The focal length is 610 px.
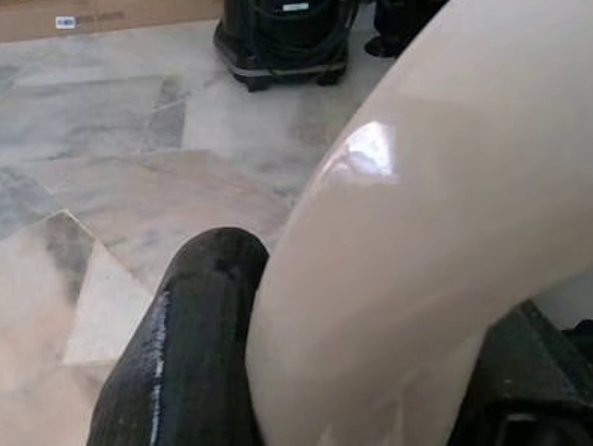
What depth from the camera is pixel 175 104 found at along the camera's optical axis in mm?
1381

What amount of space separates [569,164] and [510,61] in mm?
15

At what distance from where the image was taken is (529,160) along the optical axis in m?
0.076

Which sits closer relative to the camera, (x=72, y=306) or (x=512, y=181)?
(x=512, y=181)

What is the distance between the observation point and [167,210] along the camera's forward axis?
44.63 inches

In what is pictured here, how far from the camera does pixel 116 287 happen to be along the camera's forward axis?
3.268 feet

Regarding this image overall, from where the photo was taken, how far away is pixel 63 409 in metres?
0.834

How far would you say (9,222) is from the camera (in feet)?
3.617

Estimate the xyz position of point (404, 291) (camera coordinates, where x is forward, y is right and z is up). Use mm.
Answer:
(87, 15, -10)

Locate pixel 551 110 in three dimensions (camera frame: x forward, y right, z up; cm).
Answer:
(7.4, 2.9, 1.3)

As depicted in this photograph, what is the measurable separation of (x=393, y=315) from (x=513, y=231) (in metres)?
0.020

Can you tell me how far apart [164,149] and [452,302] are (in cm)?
122.5

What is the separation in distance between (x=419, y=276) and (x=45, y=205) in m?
1.162

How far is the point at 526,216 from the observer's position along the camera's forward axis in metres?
0.078

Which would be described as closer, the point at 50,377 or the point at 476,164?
the point at 476,164

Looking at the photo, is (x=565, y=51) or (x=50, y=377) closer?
(x=565, y=51)

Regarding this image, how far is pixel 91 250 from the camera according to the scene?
1054mm

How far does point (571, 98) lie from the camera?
7.2 centimetres

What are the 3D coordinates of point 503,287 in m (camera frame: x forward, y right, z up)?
(0.085, 0.028, -0.009)

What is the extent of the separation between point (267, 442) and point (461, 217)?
3.8cm
